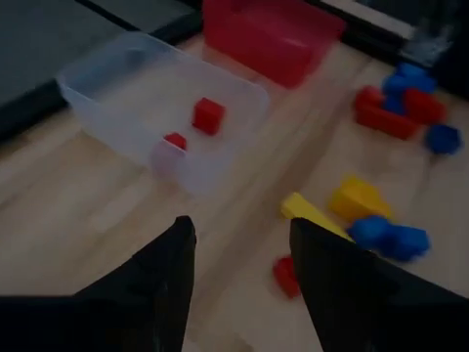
**Question:** Would moving the small red block at (283, 267) leftward in the camera view bring it horizontally closer to the blue block at (444, 141)?
**Answer:** no

**Question:** A tray lid slides in from the camera's right side. Which is hidden last: the small red block at (283, 267) or the blue block at (444, 141)?
**Answer:** the small red block

**Question:** Is `depth(the blue block at (444, 141)) - depth(the small red block at (283, 267))` negative or positive?
**Answer:** positive

**Question:** If they were matching objects, which would take up fewer pixels in this wrist-camera shot, the blue block at (444, 141) or the small red block at (283, 267)?
**Answer:** the blue block

